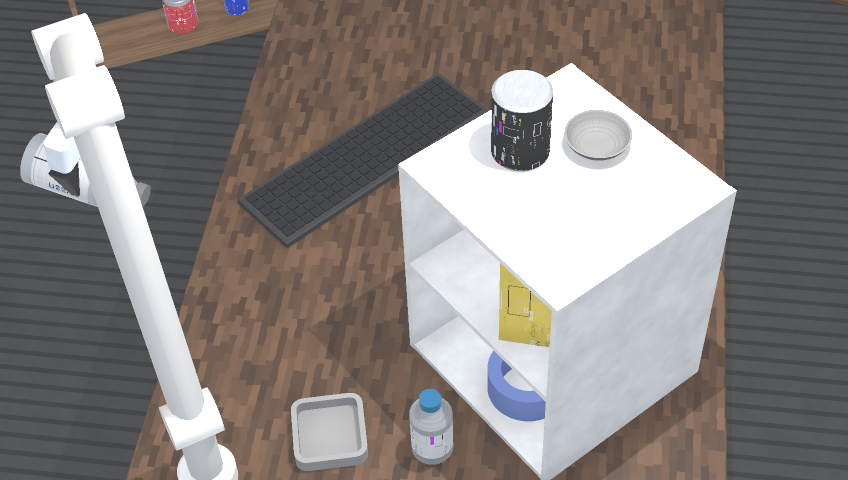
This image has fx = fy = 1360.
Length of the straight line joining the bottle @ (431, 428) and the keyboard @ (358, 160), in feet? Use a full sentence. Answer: The distance from the bottle @ (431, 428) to the keyboard @ (358, 160) is 1.9 ft.
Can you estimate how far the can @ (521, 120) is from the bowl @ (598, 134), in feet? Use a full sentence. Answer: A straight line from the bowl @ (598, 134) to the can @ (521, 120) would be 0.5 ft long.
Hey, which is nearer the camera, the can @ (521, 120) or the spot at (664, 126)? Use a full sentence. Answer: The can @ (521, 120) and the spot at (664, 126) differ in depth, and the closer of them is the can @ (521, 120).
